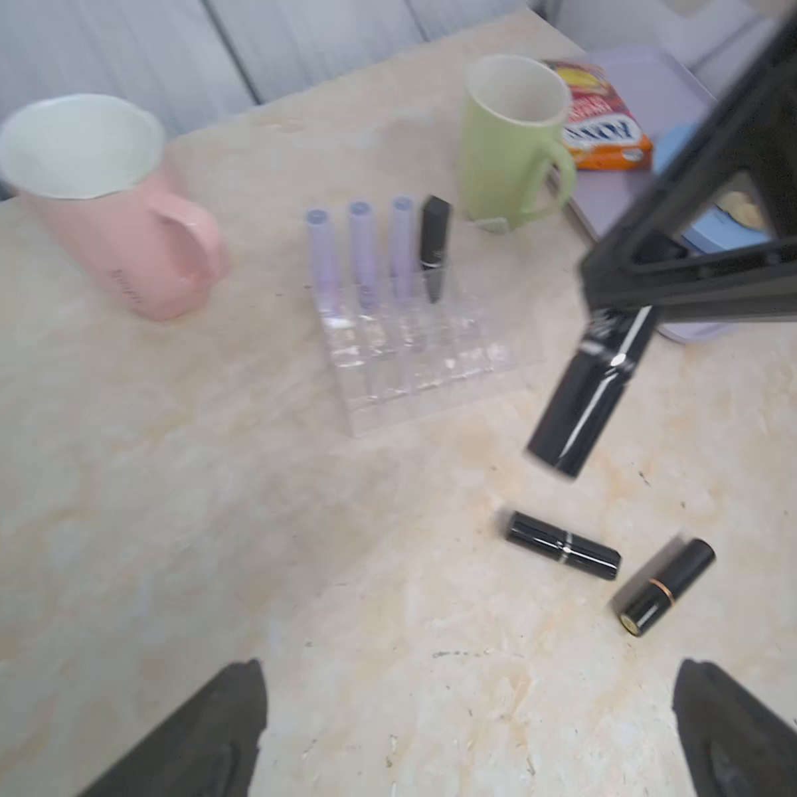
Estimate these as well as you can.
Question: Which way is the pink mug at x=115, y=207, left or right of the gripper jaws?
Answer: Left

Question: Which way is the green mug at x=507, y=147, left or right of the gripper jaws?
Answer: Right

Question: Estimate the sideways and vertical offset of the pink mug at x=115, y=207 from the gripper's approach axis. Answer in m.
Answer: Left: 0.185 metres / up: 0.076 metres

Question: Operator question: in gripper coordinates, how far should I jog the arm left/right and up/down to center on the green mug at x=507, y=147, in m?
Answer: Right: 0.039 metres / up: 0.110 metres

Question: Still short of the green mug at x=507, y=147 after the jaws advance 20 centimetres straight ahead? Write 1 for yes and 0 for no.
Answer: 1

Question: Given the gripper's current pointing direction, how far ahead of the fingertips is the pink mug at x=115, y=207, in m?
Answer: ~0.203 metres

